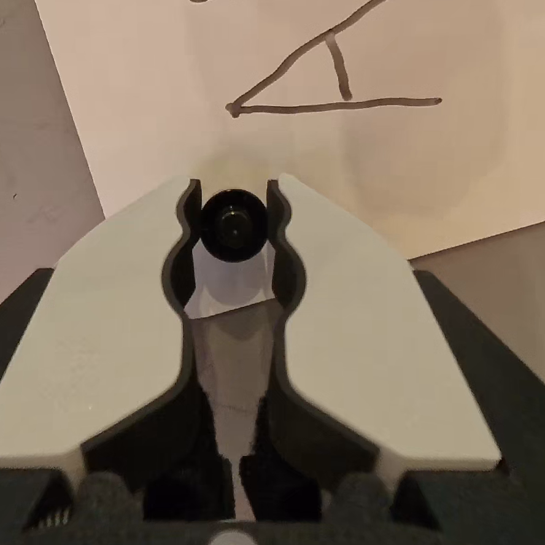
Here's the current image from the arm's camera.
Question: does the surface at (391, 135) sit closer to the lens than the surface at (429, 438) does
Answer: no

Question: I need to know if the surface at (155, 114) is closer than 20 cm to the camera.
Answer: yes

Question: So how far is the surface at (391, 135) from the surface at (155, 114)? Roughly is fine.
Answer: around 7 cm

